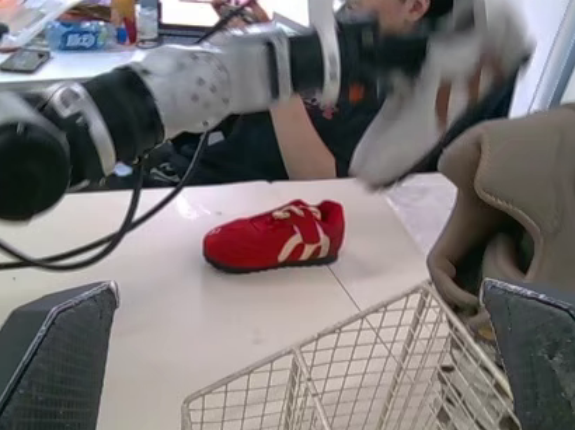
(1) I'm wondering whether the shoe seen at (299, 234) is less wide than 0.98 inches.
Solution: Nope.
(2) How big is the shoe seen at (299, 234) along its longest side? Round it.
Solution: 6 inches.
